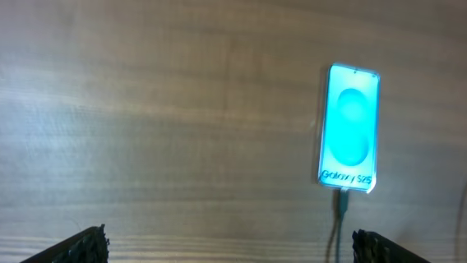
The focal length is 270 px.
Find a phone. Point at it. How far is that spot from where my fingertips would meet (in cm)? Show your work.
Where the fingertips would meet: at (233, 243), depth ≈ 9.5 cm
Phone: at (348, 148), depth ≈ 31.5 cm
Ahead = object depth − fingertip depth = 31.5 − 9.5 = 22.0 cm
Right of the fingertips ≈ 13.3 cm
Down from the fingertips ≈ -3.5 cm
Straight-line distance = √(ahead² + right² + down²) = √(22.0² + 13.3² + (-3.5)²) = 25.9 cm
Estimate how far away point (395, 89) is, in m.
0.347
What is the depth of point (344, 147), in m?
0.314
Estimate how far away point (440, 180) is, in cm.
34.8
